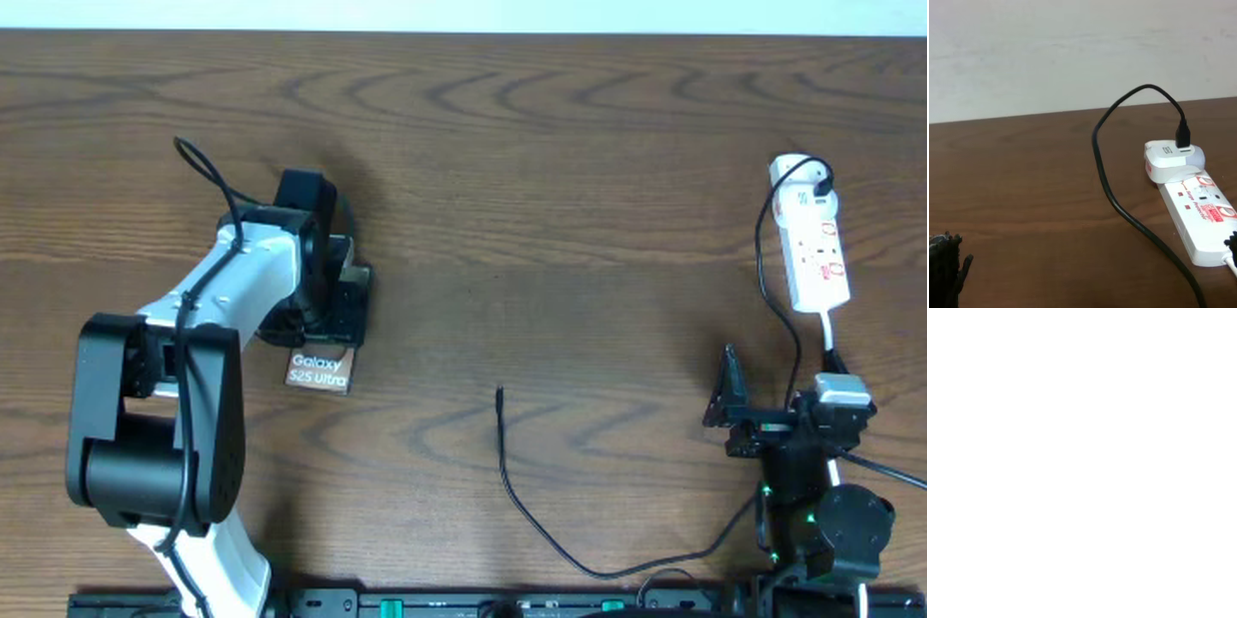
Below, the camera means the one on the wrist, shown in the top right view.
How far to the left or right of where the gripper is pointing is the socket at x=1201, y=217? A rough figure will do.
12 centimetres right to line up with the socket at x=1201, y=217.
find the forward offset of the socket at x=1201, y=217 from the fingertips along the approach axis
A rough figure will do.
Roughly 16 centimetres.
